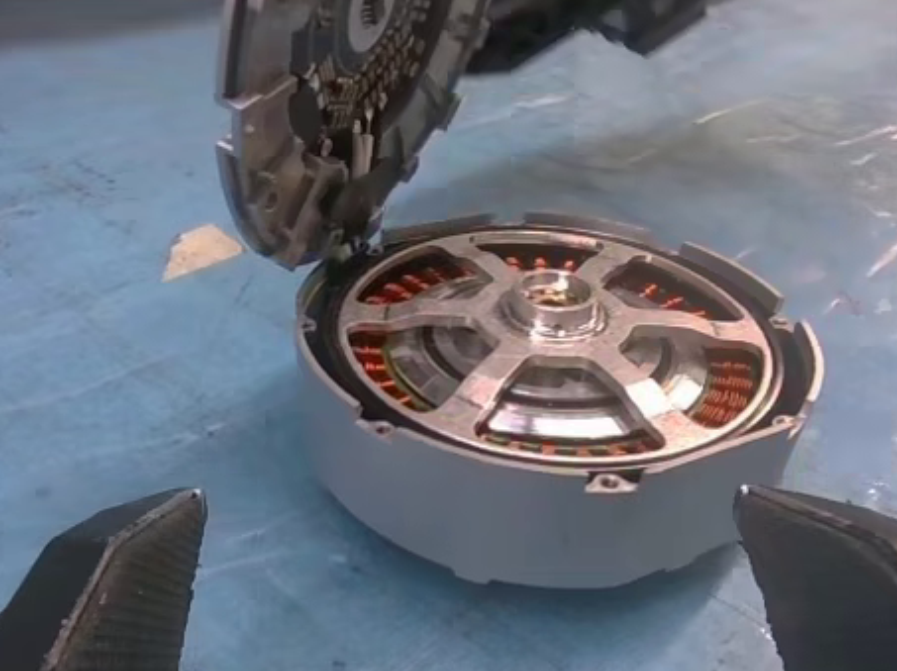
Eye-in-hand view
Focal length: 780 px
To have a horizontal scan of the image reach the round grey metal lid only after the round motor housing, should it begin at the left or right edge?
right

Always grabbing the leftmost remaining item in view, which of the round grey metal lid or the round motor housing gets picked second?
the round motor housing

Ranking the objects by how close they appear to the image's bottom edge, closest first, does the round grey metal lid rank above the round motor housing?
no

